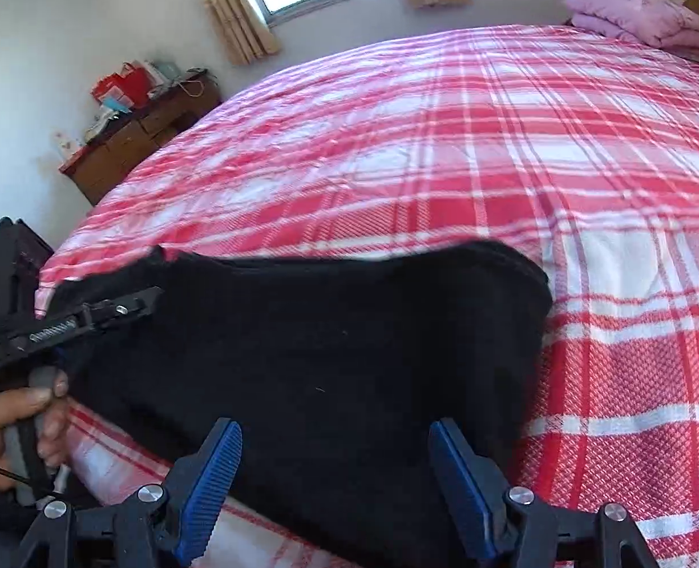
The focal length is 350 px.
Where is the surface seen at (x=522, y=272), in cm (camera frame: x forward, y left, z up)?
(14.1, -7.6, 0.7)

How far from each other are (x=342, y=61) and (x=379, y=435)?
1.11 m

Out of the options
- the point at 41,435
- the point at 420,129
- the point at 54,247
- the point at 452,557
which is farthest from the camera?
the point at 54,247

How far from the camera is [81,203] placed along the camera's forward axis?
6.123ft

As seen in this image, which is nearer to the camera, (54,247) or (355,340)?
(355,340)

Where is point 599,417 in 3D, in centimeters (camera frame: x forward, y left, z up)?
(9.7, -9.3, -4.5)

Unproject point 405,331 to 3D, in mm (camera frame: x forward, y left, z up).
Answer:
(154, -25, -21)

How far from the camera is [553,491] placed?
87 millimetres

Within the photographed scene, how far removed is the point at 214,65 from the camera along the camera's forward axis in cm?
218.4

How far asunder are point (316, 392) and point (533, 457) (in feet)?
0.33

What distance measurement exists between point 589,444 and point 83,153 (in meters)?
2.44

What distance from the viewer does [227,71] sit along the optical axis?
2.21 meters

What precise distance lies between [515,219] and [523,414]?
0.430 ft

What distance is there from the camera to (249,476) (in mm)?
139

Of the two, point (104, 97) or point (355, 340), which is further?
point (104, 97)

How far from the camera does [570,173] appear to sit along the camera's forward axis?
0.725 ft

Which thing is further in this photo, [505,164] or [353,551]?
[505,164]

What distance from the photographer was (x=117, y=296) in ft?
1.03

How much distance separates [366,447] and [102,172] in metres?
2.29

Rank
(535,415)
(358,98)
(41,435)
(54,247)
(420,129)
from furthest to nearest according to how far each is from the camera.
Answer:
(54,247) → (358,98) → (420,129) → (41,435) → (535,415)

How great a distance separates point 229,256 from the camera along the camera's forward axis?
0.29 meters

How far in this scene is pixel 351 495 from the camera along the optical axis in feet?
0.38

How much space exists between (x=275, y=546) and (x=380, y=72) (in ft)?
2.64
